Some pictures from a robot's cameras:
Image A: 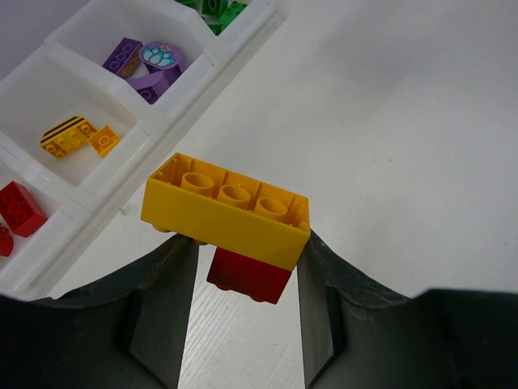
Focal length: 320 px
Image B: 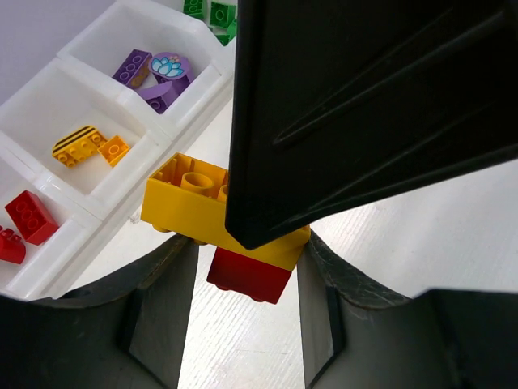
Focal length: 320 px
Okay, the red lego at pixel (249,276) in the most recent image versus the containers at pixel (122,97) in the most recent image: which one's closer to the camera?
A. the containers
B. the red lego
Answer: B. the red lego
